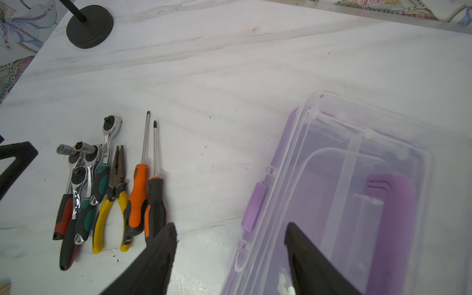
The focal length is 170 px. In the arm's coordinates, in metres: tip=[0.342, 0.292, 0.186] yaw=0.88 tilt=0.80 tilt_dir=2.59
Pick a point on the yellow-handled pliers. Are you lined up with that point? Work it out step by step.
Yellow-handled pliers: at (109, 203)
Going straight down, the gripper lands at: (243, 211)
Offset right in the picture ~ -0.223 m
Offset up in the picture ~ 0.011 m
Picture right, in the arm's axes = (cos(yaw), sin(yaw)) = (cos(0.88), sin(0.88)) = (0.637, 0.771)
Picture up, in the arm's axes = (-sin(yaw), cos(yaw)) = (-0.771, 0.637)
Move = offset right * picture right + offset up * picture up = -0.223 * (0.637, 0.771) + 0.011 * (-0.771, 0.637) = (-0.151, -0.165) m
Goal = tip + move = (0.342, 0.292) + (-0.151, -0.165) = (0.191, 0.127) m
Length of the move = sqrt((-0.151)**2 + (-0.165)**2) = 0.224 m
Lined up (within 0.02 m)? 0.224 >= 0.02, so no
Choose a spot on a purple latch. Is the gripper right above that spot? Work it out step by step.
Purple latch: at (255, 207)
Going straight down, the gripper lands at: (243, 211)
Offset right in the picture ~ 0.017 m
Offset up in the picture ~ 0.009 m
Picture right, in the arm's axes = (cos(yaw), sin(yaw)) = (cos(0.88), sin(0.88)) = (0.637, 0.771)
Picture up, in the arm's axes = (-sin(yaw), cos(yaw)) = (-0.771, 0.637)
Move = offset right * picture right + offset up * picture up = 0.017 * (0.637, 0.771) + 0.009 * (-0.771, 0.637) = (0.004, 0.019) m
Goal = tip + move = (0.342, 0.292) + (0.004, 0.019) = (0.346, 0.311) m
Length of the move = sqrt(0.004**2 + 0.019**2) = 0.019 m
Lined up (within 0.02 m)? 0.019 < 0.02, so yes
